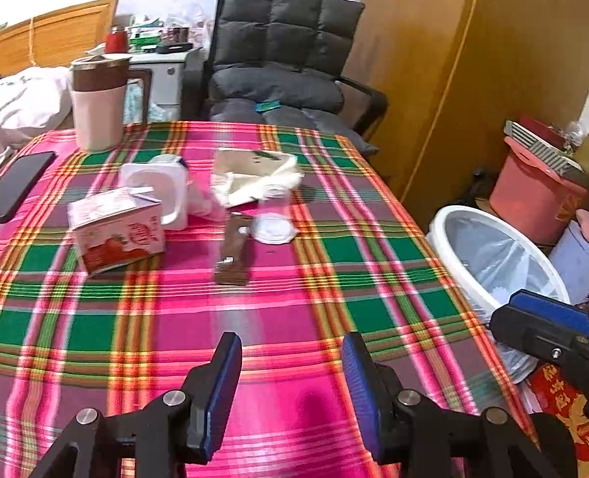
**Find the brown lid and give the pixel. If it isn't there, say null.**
(100, 76)

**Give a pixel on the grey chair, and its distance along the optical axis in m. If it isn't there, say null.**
(283, 59), 0.816 m

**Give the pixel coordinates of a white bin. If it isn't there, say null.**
(494, 256)

